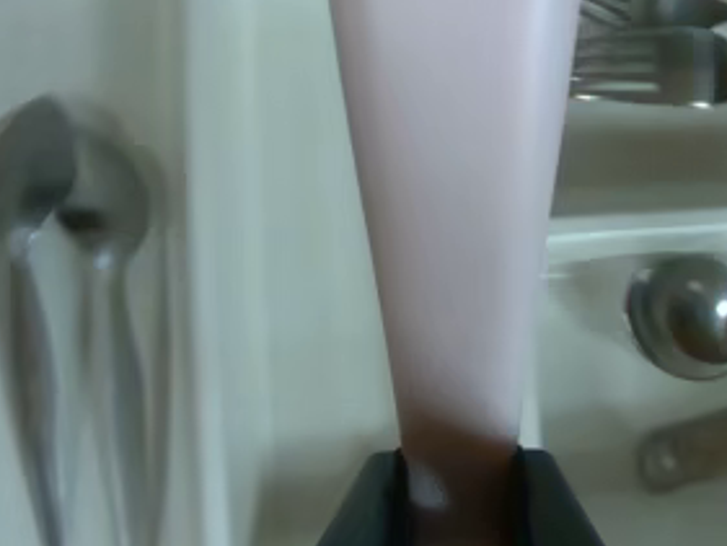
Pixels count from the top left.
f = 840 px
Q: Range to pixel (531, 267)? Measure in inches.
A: About 3.2 in.
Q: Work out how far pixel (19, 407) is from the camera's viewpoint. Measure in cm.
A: Around 25.8 cm.
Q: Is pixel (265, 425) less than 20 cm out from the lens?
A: No
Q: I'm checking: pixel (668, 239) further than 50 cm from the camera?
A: No
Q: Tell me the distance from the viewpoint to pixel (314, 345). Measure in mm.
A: I'd estimate 268 mm.
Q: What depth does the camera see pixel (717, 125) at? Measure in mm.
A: It's about 278 mm away.
